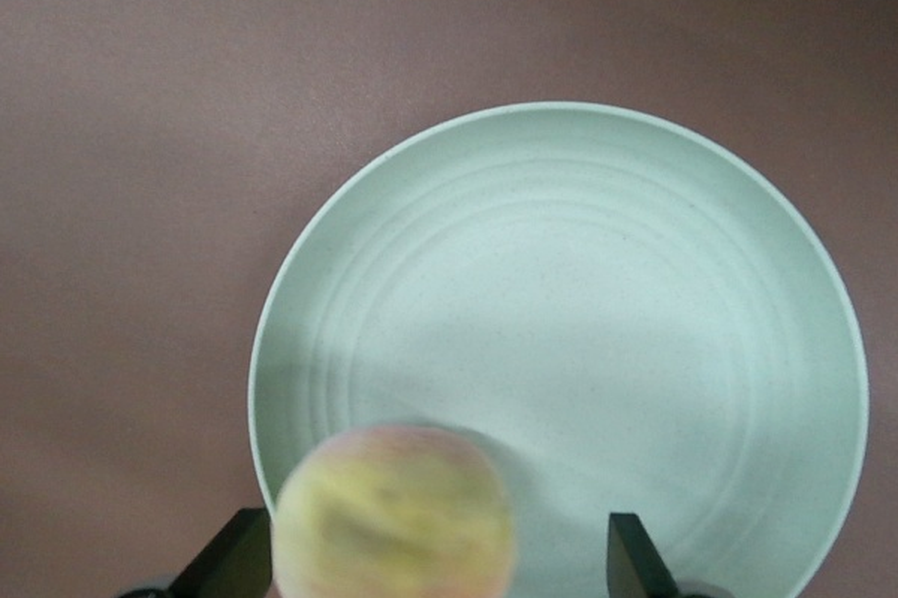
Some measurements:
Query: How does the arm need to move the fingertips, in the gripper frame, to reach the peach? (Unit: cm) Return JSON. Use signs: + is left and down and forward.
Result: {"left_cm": 1.8, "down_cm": 1.6, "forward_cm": 2.4}
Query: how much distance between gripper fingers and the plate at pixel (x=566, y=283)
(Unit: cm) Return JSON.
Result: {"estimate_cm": 10.9}
